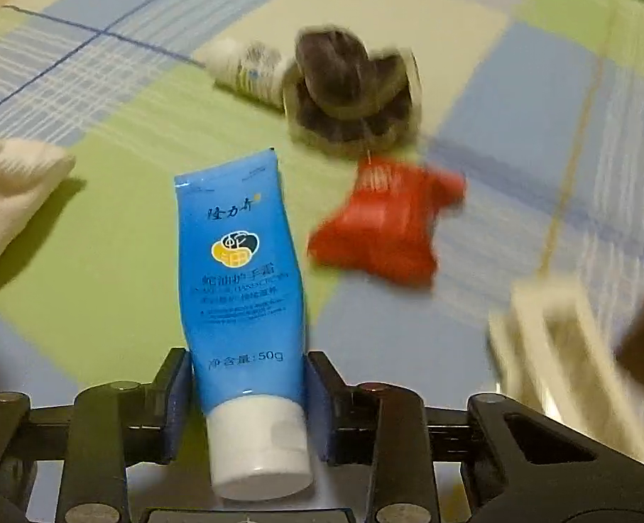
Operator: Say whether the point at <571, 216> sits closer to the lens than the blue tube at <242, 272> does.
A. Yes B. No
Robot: B.
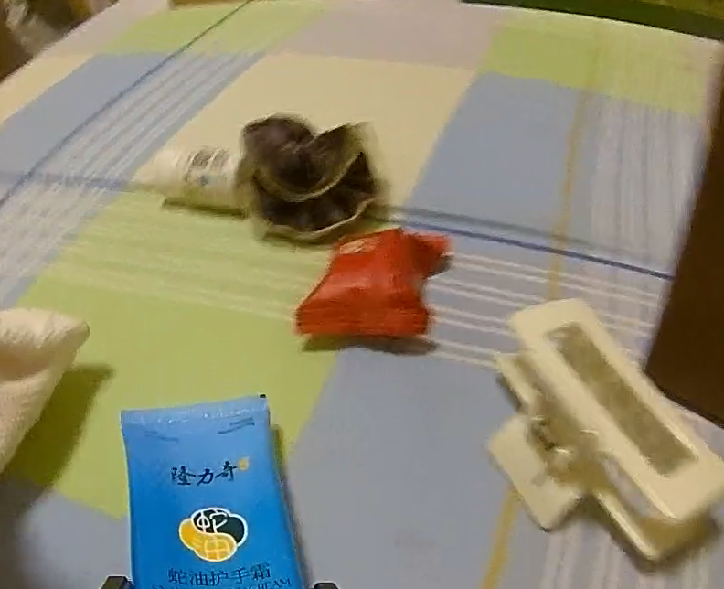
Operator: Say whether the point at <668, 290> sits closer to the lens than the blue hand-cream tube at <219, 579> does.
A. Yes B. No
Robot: B.
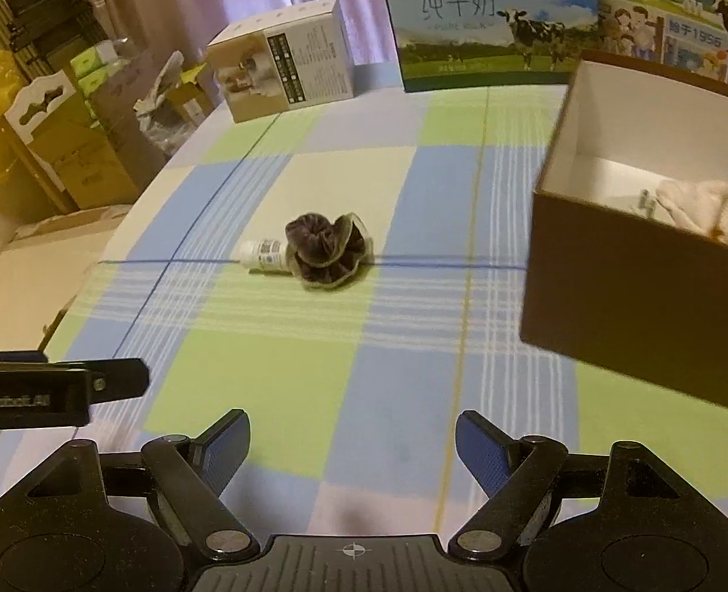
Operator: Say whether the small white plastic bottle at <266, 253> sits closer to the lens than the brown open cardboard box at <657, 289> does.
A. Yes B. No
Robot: B.
